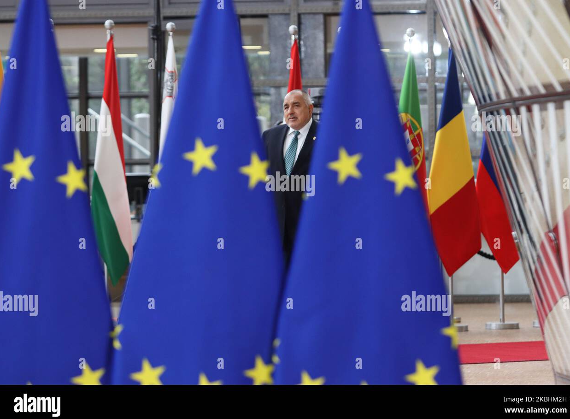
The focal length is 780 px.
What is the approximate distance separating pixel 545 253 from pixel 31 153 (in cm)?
153

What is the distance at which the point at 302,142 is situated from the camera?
450 centimetres

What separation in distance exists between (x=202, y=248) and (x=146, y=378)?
0.38m

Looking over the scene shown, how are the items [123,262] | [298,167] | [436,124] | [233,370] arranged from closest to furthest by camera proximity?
[233,370]
[298,167]
[123,262]
[436,124]

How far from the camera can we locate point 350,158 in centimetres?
211

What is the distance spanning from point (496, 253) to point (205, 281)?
17.0 feet

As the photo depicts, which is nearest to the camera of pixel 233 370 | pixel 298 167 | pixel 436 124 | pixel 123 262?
pixel 233 370

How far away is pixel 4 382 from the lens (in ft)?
7.15

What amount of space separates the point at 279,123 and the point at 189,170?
532 centimetres

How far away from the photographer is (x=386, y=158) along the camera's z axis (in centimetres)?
210

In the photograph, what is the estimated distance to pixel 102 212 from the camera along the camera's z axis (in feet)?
20.4

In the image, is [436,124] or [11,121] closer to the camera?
[11,121]

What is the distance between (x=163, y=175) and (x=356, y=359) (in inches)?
28.9

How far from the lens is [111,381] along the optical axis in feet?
7.14

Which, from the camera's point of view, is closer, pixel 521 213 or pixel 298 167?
pixel 521 213

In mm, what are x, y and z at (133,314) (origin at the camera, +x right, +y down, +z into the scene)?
(-417, 290, 2157)

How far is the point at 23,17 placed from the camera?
2.32 metres

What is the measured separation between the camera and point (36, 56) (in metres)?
2.32

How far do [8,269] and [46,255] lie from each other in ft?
0.36

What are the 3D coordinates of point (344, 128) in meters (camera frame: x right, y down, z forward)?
(0.16, -0.22, 2.13)

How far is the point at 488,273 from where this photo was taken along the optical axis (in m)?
9.36
